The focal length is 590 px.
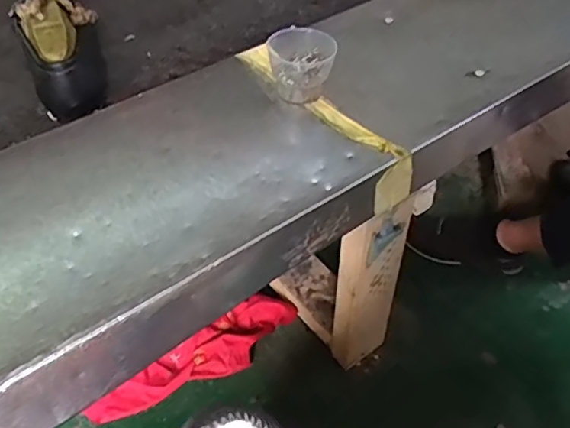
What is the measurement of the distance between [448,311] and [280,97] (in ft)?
2.50

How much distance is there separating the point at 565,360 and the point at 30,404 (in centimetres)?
104.0

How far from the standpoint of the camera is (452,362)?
3.681ft

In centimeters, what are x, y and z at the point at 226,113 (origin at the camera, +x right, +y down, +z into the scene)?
(-5.5, -9.4, 55.5)

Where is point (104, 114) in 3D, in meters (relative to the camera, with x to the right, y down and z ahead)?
(-0.169, -0.093, 0.555)

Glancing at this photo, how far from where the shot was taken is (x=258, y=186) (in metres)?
0.49

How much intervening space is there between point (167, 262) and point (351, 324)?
0.62 meters

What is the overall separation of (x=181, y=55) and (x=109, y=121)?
0.19 m

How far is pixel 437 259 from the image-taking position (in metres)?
1.26

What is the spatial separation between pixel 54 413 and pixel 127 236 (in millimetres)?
136

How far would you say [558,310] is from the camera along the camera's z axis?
3.952ft

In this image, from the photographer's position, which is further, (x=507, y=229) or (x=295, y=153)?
(x=507, y=229)

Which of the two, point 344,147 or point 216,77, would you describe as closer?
point 344,147

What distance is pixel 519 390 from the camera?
3.565 ft

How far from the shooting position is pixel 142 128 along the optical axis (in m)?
0.54

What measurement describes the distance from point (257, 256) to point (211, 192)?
0.237 feet

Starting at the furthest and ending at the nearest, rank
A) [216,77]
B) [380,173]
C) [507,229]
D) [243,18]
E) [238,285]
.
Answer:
1. [507,229]
2. [243,18]
3. [216,77]
4. [380,173]
5. [238,285]

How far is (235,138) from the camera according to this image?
0.53m

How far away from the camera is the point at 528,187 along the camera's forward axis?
1298mm

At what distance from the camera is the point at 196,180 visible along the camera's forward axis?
19.48 inches

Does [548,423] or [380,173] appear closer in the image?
[380,173]

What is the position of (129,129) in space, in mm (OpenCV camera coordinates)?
(-141, -76, 536)

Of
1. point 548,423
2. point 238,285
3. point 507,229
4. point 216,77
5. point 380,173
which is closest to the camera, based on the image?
point 238,285
